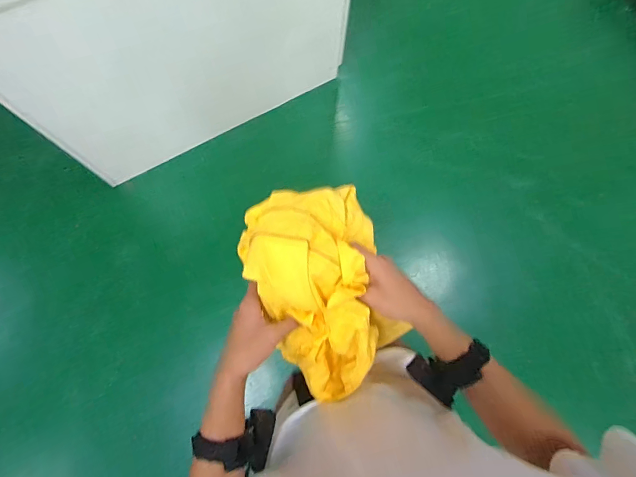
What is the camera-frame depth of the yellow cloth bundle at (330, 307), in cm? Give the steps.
Edges: (271, 192), (364, 378)
Actual size parallel to the image plane ≈ 30.1 cm
Size in pixels = sqrt((364 - 271)^2 + (378 - 192)^2) = 208 px
Focal length ≈ 370 px
Depth = focal length * actual size / size in pixels = 370 * 30.1 / 208 = 53.5 cm
